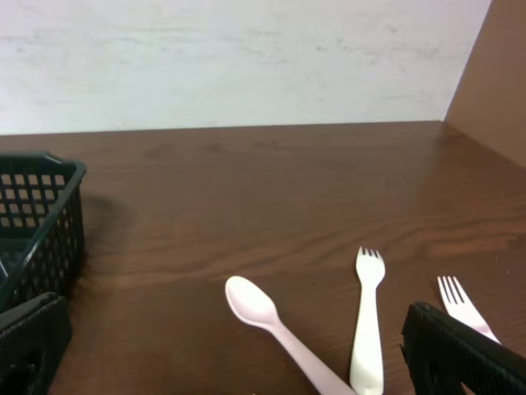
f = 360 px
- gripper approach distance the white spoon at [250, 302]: 0.156 m
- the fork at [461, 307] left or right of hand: Right
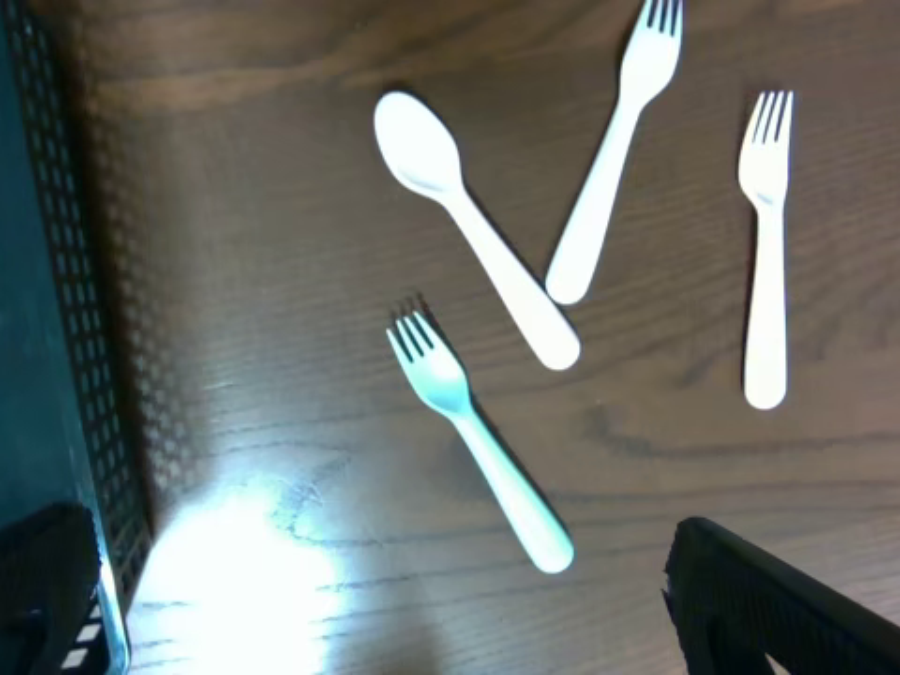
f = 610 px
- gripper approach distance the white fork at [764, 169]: 0.243 m
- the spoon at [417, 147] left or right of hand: Right
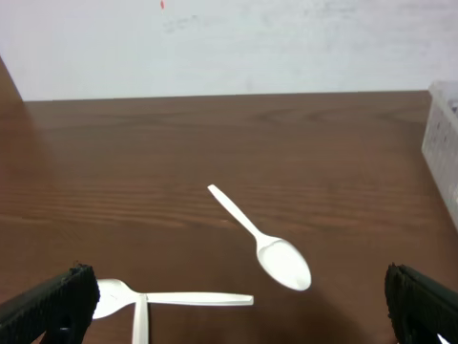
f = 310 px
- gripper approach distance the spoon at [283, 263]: 0.146 m
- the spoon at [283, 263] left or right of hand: Right
